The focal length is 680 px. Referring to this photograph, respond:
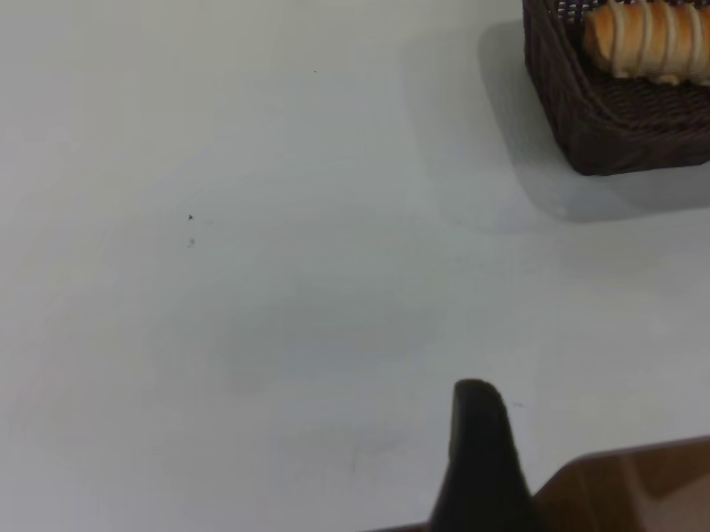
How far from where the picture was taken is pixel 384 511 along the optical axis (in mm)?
397

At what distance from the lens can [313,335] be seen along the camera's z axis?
44.8 cm

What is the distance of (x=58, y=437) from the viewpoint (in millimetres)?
417

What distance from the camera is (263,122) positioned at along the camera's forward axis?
52.6cm

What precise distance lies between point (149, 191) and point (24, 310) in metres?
0.117

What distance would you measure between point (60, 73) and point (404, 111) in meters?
0.274

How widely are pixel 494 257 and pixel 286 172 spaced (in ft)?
0.541

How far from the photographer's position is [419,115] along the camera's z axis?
531 mm

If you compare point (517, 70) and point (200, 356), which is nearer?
point (200, 356)

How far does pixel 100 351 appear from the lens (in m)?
0.441

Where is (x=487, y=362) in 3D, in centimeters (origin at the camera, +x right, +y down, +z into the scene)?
(8.1, 5.8, 44.1)

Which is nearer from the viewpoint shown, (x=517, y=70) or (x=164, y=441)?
(x=164, y=441)

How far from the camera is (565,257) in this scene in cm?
47.6

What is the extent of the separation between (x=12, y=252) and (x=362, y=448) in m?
0.276

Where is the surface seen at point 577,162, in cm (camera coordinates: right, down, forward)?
(15.6, -8.1, 49.6)

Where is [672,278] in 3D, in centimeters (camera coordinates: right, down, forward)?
(21.2, 0.3, 47.0)

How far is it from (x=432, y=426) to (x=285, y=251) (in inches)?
14.83

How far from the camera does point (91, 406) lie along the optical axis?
0.425m

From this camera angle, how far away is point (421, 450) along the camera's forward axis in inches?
3.96

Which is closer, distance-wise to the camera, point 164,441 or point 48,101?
point 164,441
